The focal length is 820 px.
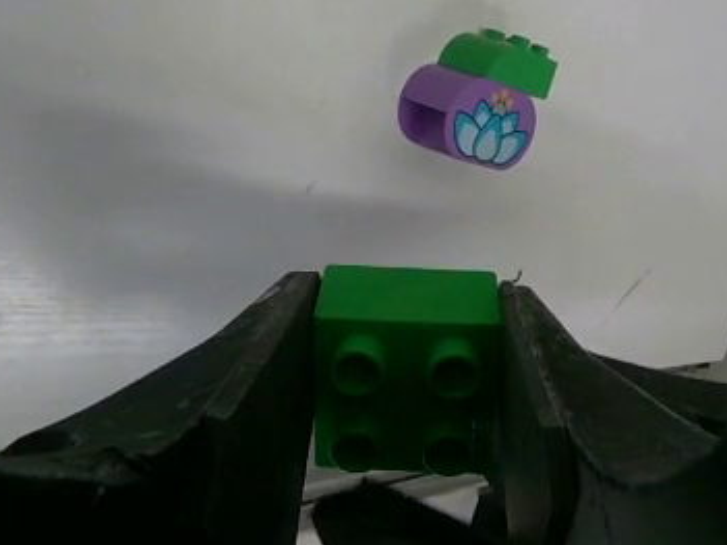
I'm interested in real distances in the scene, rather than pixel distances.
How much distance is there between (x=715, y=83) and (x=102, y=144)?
439 mm

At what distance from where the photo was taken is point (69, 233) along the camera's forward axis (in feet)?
0.946

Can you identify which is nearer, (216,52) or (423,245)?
(216,52)

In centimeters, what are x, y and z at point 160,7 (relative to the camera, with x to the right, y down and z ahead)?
(-6.9, -9.0, 27.7)

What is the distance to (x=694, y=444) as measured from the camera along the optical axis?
7.3cm

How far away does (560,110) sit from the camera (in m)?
0.442

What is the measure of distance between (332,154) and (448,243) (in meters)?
0.099

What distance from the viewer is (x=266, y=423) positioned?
0.343 ft

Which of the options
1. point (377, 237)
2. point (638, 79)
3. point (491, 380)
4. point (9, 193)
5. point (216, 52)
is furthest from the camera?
point (638, 79)

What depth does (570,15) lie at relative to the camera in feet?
1.368

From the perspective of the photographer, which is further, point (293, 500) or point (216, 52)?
point (216, 52)

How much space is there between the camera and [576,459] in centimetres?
7.0

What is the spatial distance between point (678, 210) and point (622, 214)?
0.080 meters

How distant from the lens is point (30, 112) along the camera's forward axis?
0.865 ft

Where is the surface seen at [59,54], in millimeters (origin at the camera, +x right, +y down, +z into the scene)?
(-96, -69, 262)

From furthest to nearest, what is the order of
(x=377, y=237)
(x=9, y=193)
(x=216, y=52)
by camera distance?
1. (x=377, y=237)
2. (x=216, y=52)
3. (x=9, y=193)

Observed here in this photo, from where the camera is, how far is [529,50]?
0.363 meters

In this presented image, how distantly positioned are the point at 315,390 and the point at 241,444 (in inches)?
1.83

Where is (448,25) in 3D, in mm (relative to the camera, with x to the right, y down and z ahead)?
(39, -113, 364)

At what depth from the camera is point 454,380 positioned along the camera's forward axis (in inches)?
5.29

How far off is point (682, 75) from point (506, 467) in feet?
1.534

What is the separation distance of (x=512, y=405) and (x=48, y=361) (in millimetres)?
233

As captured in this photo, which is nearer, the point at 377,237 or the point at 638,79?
the point at 377,237
